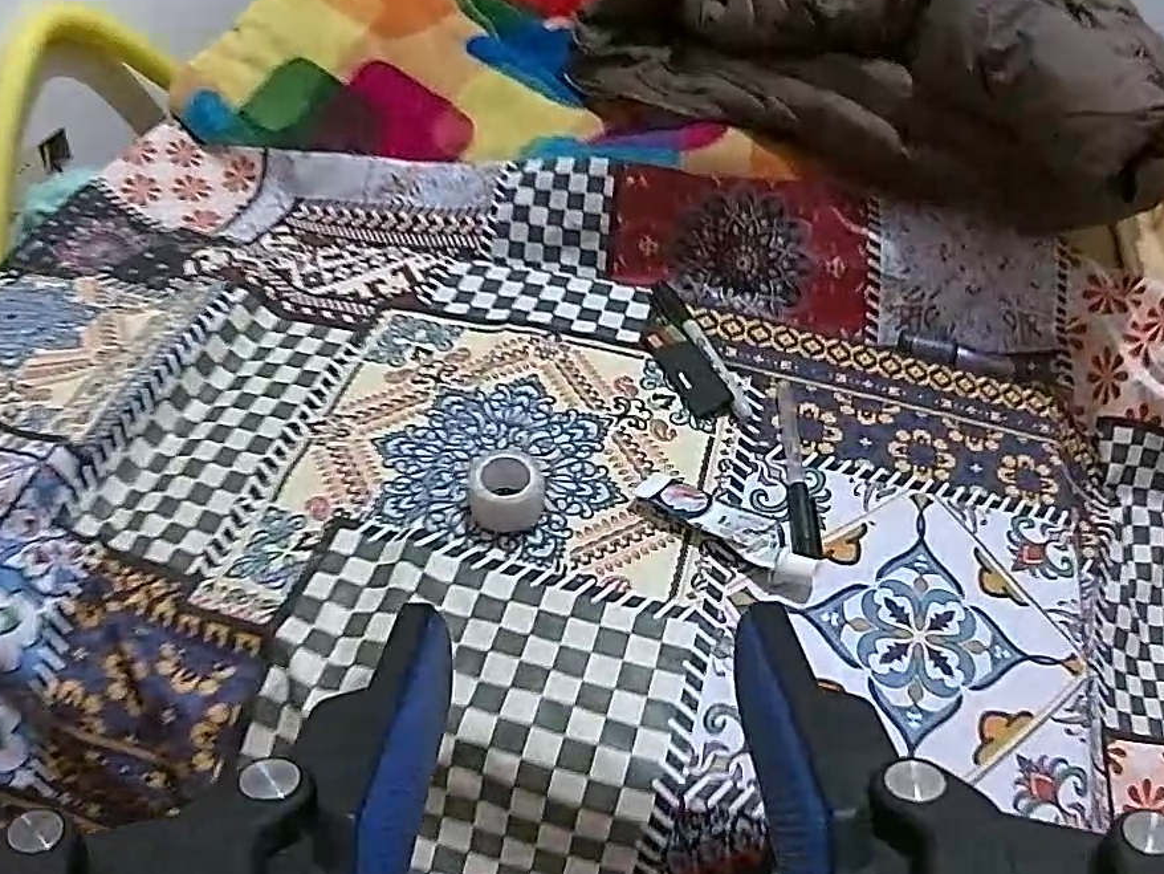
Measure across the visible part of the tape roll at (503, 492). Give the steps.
Actual size ≈ 4.3 cm
Edges: (507, 450), (507, 535)
Size in the image = 535 − 450 = 85 px
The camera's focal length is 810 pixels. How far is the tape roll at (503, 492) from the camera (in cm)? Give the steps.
Depth = focal length × actual size / size in the image = 810 × 4.3 / 85 = 41.0 cm
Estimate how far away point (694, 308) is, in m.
0.537
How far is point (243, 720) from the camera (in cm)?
33.0
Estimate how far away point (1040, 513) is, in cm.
42.5
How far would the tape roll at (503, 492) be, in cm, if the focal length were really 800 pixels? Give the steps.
Depth = focal length × actual size / size in the image = 800 × 4.3 / 85 = 40.5 cm
